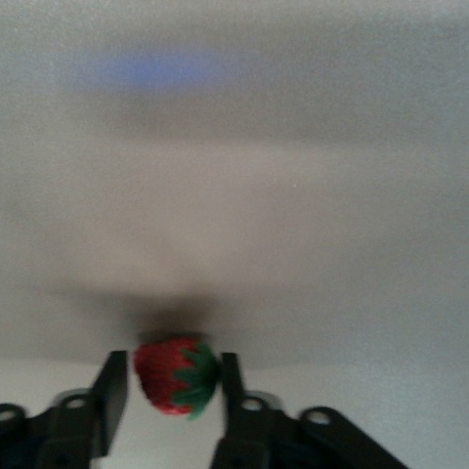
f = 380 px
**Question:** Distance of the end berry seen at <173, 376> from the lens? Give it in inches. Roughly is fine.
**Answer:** Depth: 6in.

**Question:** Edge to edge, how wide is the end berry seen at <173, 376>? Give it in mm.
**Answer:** I'd estimate 30mm.

